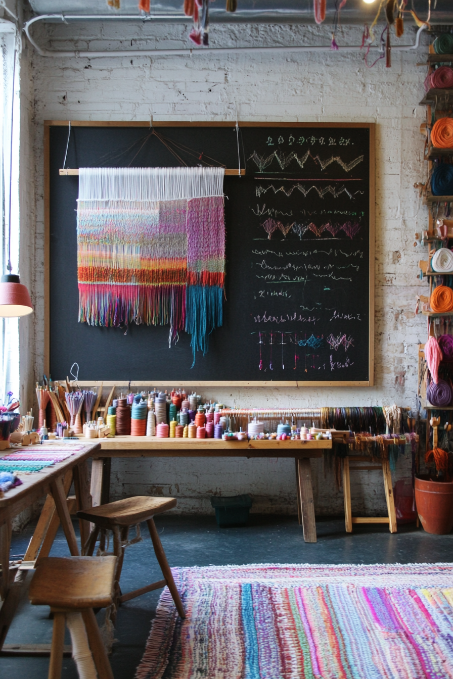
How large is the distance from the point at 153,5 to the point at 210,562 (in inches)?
157

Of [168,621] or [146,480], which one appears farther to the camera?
[146,480]

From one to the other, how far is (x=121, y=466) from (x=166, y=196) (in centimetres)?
224

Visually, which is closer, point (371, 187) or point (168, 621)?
point (168, 621)

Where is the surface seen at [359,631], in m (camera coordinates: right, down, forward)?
(0.65, 1.43, 2.72)

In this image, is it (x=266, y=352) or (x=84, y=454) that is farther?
(x=266, y=352)

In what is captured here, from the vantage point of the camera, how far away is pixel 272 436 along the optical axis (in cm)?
408

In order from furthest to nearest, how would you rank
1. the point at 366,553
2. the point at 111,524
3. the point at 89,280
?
the point at 89,280, the point at 366,553, the point at 111,524

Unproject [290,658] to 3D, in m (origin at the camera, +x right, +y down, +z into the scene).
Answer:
(0.29, 1.44, 2.51)

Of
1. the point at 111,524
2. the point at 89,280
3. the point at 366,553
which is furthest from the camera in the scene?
the point at 89,280

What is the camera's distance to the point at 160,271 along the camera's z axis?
14.7 feet

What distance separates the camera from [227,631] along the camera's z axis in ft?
8.93

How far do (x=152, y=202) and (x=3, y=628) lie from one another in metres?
3.14

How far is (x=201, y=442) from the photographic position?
4039 millimetres

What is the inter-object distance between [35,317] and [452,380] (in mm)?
3411

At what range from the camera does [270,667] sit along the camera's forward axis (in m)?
2.44

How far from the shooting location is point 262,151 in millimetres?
4539

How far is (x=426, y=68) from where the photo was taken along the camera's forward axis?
4578 millimetres

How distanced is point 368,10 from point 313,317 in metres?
2.33

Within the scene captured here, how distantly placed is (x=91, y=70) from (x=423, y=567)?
447cm

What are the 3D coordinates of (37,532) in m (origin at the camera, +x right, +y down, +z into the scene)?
(-1.20, 1.22, 3.53)

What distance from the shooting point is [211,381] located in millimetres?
4547

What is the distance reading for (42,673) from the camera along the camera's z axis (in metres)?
2.44
